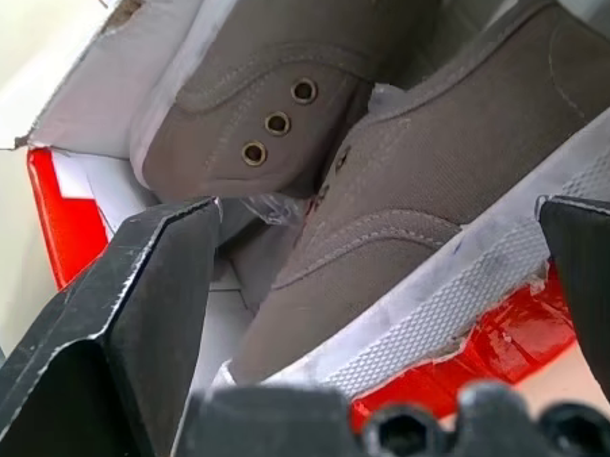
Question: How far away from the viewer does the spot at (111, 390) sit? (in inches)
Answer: Estimated at 2.5 inches.

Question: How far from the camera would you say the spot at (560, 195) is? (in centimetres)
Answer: About 10.4 centimetres from the camera.

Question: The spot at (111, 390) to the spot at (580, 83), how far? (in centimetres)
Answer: Best guess: 10.6 centimetres.

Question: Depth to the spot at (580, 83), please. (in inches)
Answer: 4.3 inches or so.

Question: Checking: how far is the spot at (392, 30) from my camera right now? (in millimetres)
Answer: 160 millimetres from the camera.

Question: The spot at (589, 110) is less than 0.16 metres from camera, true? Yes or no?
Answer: yes

